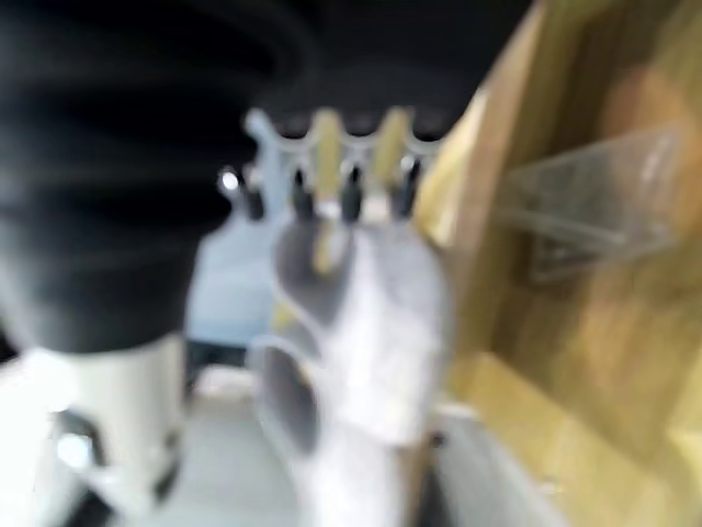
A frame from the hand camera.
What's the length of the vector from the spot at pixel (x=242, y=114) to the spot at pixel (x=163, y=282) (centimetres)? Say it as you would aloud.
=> Four centimetres
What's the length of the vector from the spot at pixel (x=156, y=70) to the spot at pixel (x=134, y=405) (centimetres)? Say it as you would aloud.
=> Ten centimetres
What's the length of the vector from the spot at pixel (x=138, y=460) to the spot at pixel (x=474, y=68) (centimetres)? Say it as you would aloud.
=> Seventeen centimetres
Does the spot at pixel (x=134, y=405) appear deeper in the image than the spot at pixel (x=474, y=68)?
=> Yes
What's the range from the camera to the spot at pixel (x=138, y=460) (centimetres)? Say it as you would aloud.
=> Fourteen centimetres
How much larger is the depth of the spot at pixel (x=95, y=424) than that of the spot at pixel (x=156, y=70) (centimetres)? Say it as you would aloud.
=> Five centimetres
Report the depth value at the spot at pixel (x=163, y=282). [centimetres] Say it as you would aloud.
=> Eight centimetres
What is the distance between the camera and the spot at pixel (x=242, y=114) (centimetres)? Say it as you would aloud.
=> Seven centimetres
